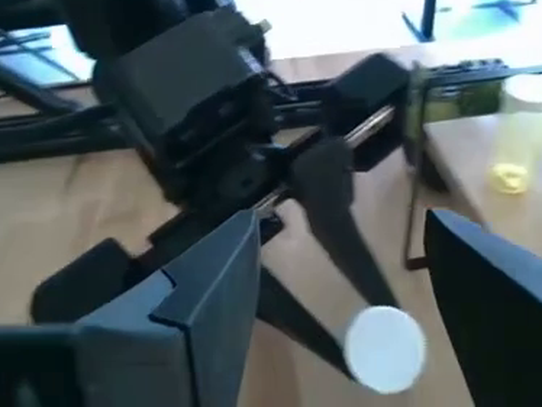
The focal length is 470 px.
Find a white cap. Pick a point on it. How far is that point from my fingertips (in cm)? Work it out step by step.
Where the fingertips would meet: at (351, 227), depth: about 10.9 cm
White cap: at (384, 342), depth: about 15.4 cm
Forward = object depth - fingertip depth = 15.4 - 10.9 = 4.5 cm
Right of the fingertips: about 1.5 cm
Down from the fingertips: about 4.6 cm
Distance = sqrt(forward^2 + right^2 + down^2) = sqrt(4.5^2 + 1.5^2 + 4.6^2) = 6.6 cm
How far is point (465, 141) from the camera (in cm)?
29.5
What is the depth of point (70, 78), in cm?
67.8
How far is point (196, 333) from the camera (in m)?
0.060
